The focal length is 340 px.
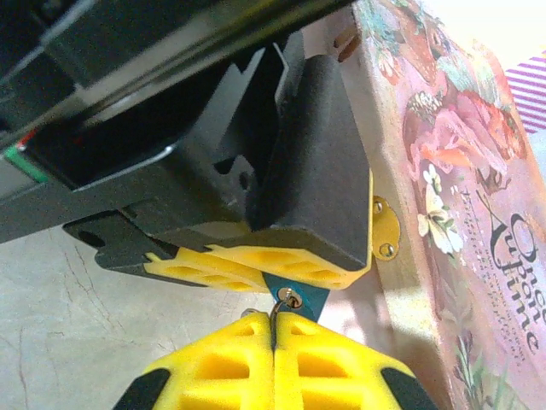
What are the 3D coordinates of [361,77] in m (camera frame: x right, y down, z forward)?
(0.034, -0.048, 0.124)

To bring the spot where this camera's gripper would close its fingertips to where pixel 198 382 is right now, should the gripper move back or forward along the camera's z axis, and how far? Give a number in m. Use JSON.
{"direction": "back", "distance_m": 0.032}

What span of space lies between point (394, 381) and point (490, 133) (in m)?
0.174

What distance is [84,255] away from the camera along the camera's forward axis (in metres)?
0.128

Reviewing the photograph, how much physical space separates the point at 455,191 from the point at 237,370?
0.117 metres

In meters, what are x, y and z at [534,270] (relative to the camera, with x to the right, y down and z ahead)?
(0.136, 0.033, 0.170)

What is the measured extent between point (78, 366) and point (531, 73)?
1.752ft

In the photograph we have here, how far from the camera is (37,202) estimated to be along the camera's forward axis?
2.29 inches

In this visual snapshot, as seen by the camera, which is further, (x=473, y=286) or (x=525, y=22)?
(x=525, y=22)

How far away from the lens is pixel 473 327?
0.395 ft

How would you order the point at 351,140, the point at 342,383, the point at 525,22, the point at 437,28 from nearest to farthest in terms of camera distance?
the point at 342,383 < the point at 351,140 < the point at 437,28 < the point at 525,22

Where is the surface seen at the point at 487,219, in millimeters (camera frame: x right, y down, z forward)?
(100, 6, 152)

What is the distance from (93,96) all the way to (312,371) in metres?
0.067

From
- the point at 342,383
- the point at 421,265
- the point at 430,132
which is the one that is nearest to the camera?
the point at 342,383

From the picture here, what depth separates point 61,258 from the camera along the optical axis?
12.3 centimetres

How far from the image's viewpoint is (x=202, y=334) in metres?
0.147

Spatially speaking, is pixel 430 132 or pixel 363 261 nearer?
pixel 363 261

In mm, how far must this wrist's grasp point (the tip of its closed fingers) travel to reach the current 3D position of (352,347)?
27

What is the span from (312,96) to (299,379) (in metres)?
0.057

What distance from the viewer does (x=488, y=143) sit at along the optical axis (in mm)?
176

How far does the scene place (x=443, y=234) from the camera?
0.125m

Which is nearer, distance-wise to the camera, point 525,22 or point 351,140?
point 351,140

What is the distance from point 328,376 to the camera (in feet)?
0.242

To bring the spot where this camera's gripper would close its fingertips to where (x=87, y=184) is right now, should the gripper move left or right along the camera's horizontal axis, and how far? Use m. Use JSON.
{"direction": "left", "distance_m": 0.030}

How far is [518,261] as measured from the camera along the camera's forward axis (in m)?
0.160

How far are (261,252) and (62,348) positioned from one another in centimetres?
9.3

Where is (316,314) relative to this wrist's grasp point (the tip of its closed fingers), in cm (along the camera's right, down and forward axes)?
(1.3, -0.2, 1.0)
